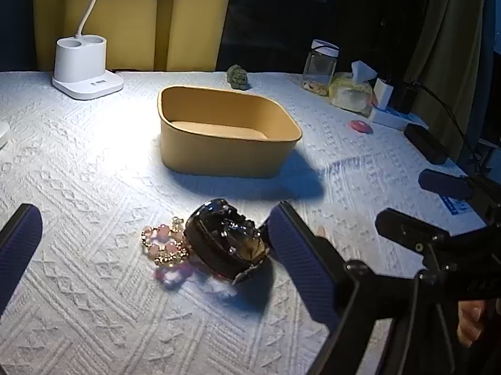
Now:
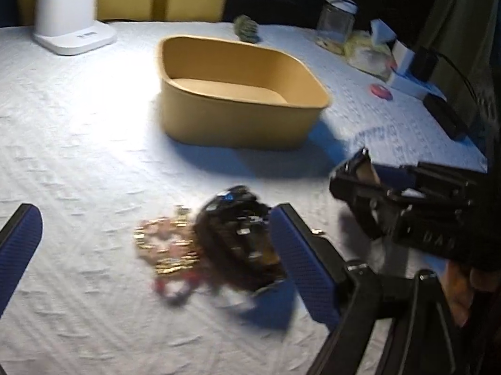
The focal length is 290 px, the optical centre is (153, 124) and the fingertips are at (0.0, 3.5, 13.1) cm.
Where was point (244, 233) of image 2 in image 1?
[225, 235]
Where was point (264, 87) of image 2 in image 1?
[248, 127]
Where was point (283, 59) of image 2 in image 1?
[264, 103]
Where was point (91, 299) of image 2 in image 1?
[105, 283]
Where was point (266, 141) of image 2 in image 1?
[246, 170]
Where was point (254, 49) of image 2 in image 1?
[240, 95]
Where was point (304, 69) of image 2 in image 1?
[281, 111]
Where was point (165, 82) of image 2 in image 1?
[163, 123]
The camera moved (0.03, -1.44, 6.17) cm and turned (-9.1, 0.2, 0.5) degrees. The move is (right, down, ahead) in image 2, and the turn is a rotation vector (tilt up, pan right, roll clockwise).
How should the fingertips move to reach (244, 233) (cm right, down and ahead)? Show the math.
Match in image 1: (225, 235)
Lens distortion: significant, but it mostly cancels in the depth
Corrected for the turn = (225, 235) rotated by (9.1, -0.2, -0.5) degrees = (221, 184)
Disparity in y = 184 - 233 = -49 px
Pixels from centre = 184 - 124 = 60 px
Depth = (focal length × move down - pixels from centre × move ahead) / disparity = (290 × (-1.44) - 60 × 6.17) / (-49) = (-417.6 - 370.2) / (-49) = -787.8 / (-49) = 16.1 cm
Right of the camera ≈ 5.5 cm
Down from the camera ≈ 6.6 cm
From the fingertips = (right, down, depth) - fingertips = (5.5, 6.6, 16.1) - (0.0, 3.5, 13.1) = (5.5, 3.1, 3.0) cm
Would closing now pinch that exact spot? no
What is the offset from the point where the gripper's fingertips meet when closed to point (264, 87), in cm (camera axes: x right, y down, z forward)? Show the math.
Match in image 1: (248, 127)
Lens distortion: too large to triangulate
Depth ≈ 32.3 cm
Right of the camera ≈ 13.2 cm
Down from the camera ≈ -4.4 cm
From the fingertips = (right, down, depth) - fingertips = (13.2, -4.4, 32.3) - (0.0, 3.5, 13.1) = (13.2, -7.9, 19.2) cm
Would closing now pinch that exact spot? no
